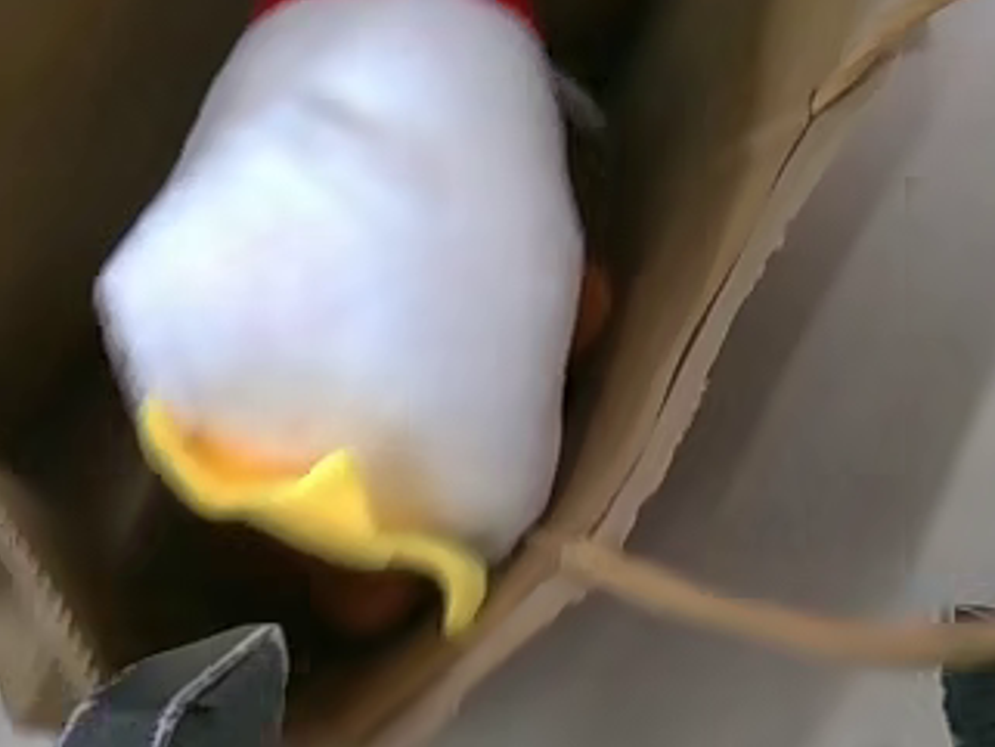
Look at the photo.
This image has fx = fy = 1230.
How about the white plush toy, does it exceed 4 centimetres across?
yes
